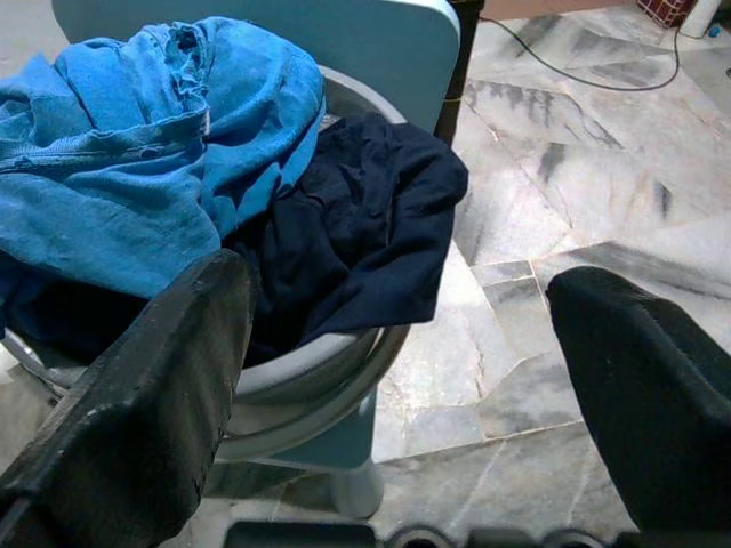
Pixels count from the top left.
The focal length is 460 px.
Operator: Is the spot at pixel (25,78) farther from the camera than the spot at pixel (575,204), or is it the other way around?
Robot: spot at pixel (575,204)
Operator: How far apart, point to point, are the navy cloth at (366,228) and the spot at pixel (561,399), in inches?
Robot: 27.9
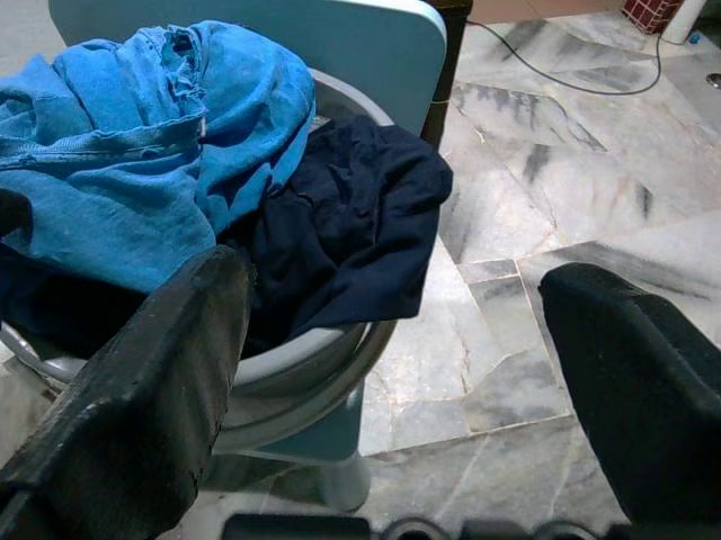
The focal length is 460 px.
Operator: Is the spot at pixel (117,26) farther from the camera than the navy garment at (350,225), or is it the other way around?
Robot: spot at pixel (117,26)
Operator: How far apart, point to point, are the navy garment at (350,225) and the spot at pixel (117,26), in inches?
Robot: 12.9
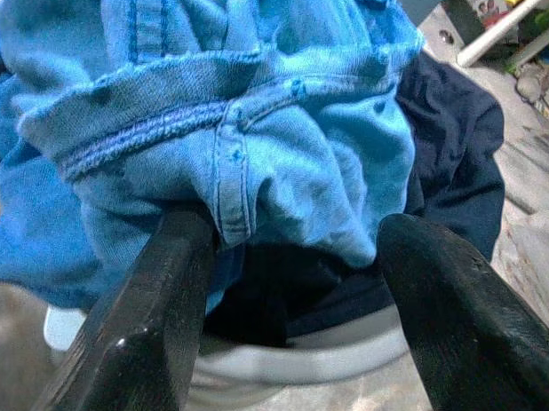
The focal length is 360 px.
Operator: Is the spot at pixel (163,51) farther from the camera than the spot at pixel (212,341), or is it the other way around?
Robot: spot at pixel (212,341)
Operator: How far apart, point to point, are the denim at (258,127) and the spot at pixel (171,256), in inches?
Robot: 1.7
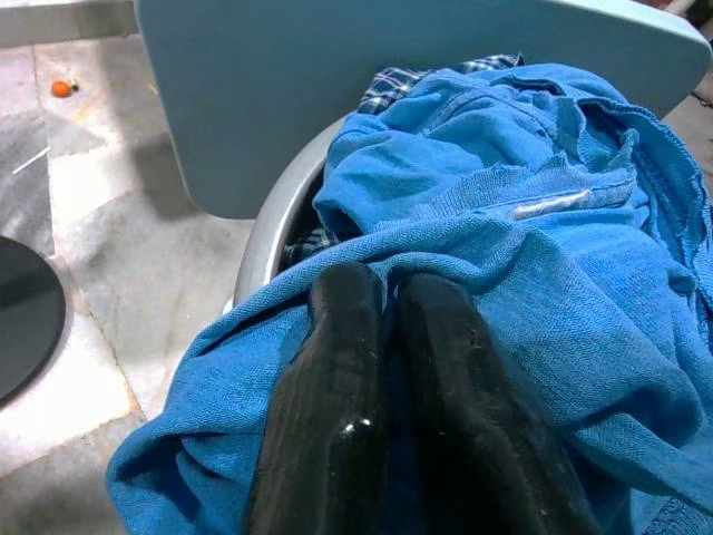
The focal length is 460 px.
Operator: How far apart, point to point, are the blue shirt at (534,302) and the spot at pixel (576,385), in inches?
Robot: 0.8
